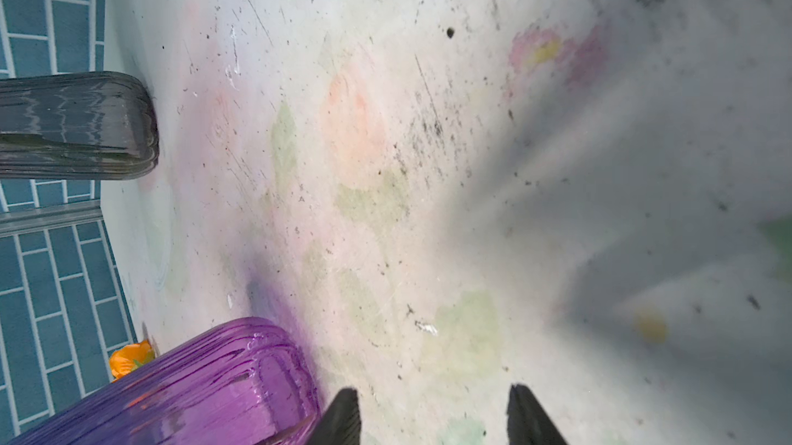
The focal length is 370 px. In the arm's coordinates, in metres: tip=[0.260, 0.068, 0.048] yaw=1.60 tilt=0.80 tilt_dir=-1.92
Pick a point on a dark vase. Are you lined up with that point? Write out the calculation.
Dark vase: at (66, 125)
Where the gripper would land if lowered vertically: (508, 335)
Gap right in the image: about -0.432 m
Gap up in the image: about 0.055 m
Image right, in the arm's axes = (cos(yaw), sin(yaw)) = (cos(1.60), sin(1.60)) = (-0.029, 1.000)
Image up, in the arm's axes = (-sin(yaw), cos(yaw)) = (-1.000, -0.029)
Move = gap right * image right + gap up * image up = -0.432 * (-0.029, 1.000) + 0.055 * (-1.000, -0.029) = (-0.042, -0.434) m
New position = tip + move = (0.260, 0.068) + (-0.042, -0.434) = (0.218, -0.366) m
Length of the move = sqrt((-0.042)^2 + (-0.434)^2) = 0.436 m
Lined up (within 0.02 m)? 0.436 >= 0.02, so no
